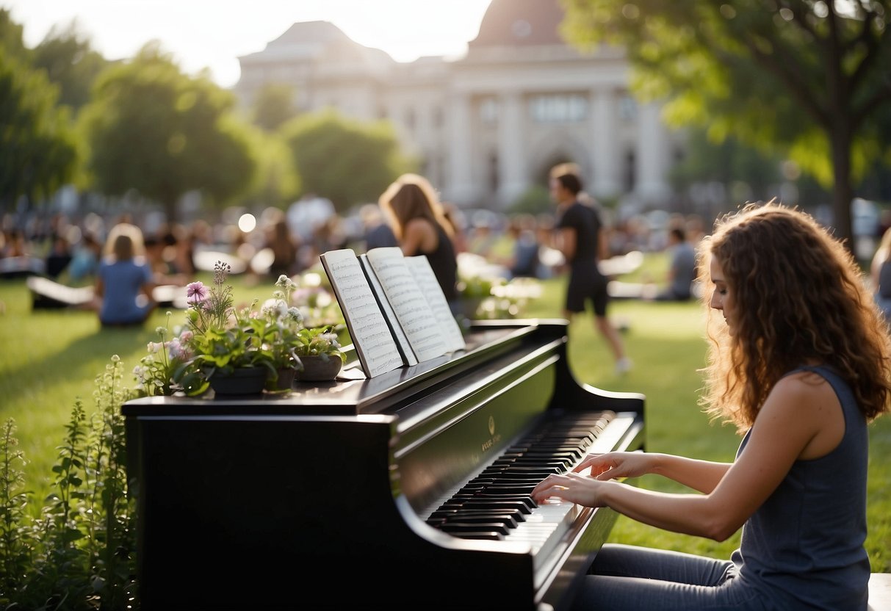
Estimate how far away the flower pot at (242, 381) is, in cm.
265.8
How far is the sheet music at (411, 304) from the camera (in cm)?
341.3
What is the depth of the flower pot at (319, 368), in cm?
298.2
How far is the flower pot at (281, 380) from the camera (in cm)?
275.4
